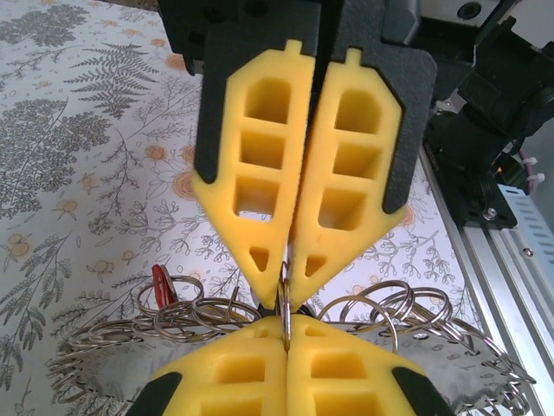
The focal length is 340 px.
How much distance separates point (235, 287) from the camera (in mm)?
255

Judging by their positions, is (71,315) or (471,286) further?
(471,286)

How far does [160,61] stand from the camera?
0.437m

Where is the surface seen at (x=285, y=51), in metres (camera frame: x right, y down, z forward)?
(0.001, -0.037, 0.079)

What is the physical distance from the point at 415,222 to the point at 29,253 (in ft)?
1.106

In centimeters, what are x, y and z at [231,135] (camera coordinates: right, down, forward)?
(-1.1, -1.7, 8.0)

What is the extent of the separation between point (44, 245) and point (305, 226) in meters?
0.254

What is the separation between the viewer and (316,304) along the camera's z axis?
10.44 inches

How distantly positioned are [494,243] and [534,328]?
3.48 inches

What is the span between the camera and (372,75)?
80mm

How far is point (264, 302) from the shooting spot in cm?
8.4

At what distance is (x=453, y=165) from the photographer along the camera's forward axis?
0.388m

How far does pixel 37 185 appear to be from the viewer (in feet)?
0.940

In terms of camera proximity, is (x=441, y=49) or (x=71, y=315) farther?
(x=71, y=315)

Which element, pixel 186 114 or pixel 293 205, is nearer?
pixel 293 205

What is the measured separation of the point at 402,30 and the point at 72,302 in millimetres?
255

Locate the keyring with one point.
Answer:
[283, 303]

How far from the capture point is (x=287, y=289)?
0.084 meters
